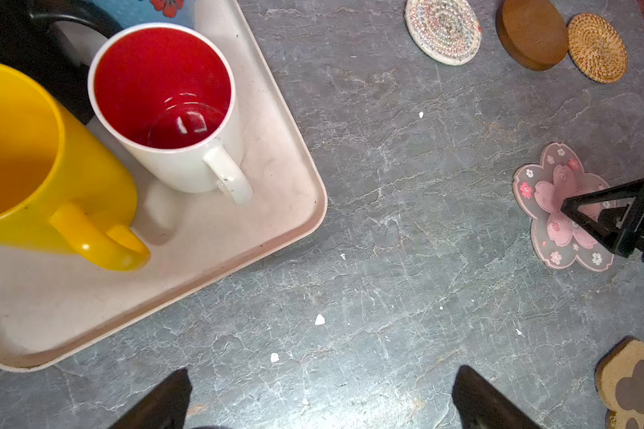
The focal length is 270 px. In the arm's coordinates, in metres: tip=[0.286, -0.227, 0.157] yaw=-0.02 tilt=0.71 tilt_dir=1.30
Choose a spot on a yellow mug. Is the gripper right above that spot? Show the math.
Yellow mug: at (39, 190)
Where the gripper would land: (283, 330)
Error right in the image: about -0.126 m
Error up in the image: about 0.075 m
Image right, in the arm's axes = (cos(yaw), sin(yaw)) = (cos(-0.02), sin(-0.02)) = (1.000, -0.020)
Image up, in the arm's axes = (-sin(yaw), cos(yaw)) = (0.020, 1.000)
Move = error right * image right + error up * image up = -0.126 * (1.000, -0.020) + 0.075 * (0.020, 1.000) = (-0.124, 0.078) m
Target = tip + move = (0.286, -0.227) + (-0.124, 0.078) = (0.162, -0.149) m
Length of the move = sqrt((-0.124)^2 + 0.078^2) = 0.146 m
Lined up (within 0.02 m)? 0.146 >= 0.02, so no
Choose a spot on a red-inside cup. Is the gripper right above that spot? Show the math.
Red-inside cup: at (161, 93)
Where the gripper would land: (283, 330)
Error right in the image: about -0.106 m
Error up in the image: about 0.177 m
Image right, in the arm's axes = (cos(yaw), sin(yaw)) = (cos(-0.02), sin(-0.02)) = (1.000, -0.020)
Image up, in the arm's axes = (-sin(yaw), cos(yaw)) = (0.020, 1.000)
Move = error right * image right + error up * image up = -0.106 * (1.000, -0.020) + 0.177 * (0.020, 1.000) = (-0.102, 0.179) m
Target = tip + move = (0.286, -0.227) + (-0.102, 0.179) = (0.184, -0.048) m
Length of the move = sqrt((-0.102)^2 + 0.179^2) = 0.206 m
Lined up (within 0.02 m)? 0.206 >= 0.02, so no
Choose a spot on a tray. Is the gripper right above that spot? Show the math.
Tray: at (37, 313)
Where the gripper would land: (283, 330)
Error right in the image: about -0.182 m
Error up in the image: about 0.016 m
Image right, in the arm's axes = (cos(yaw), sin(yaw)) = (cos(-0.02), sin(-0.02)) = (1.000, -0.020)
Image up, in the arm's axes = (-sin(yaw), cos(yaw)) = (0.020, 1.000)
Move = error right * image right + error up * image up = -0.182 * (1.000, -0.020) + 0.016 * (0.020, 1.000) = (-0.182, 0.020) m
Target = tip + move = (0.286, -0.227) + (-0.182, 0.020) = (0.104, -0.207) m
Length of the move = sqrt((-0.182)^2 + 0.020^2) = 0.183 m
Lined up (within 0.02 m)? 0.183 >= 0.02, so no
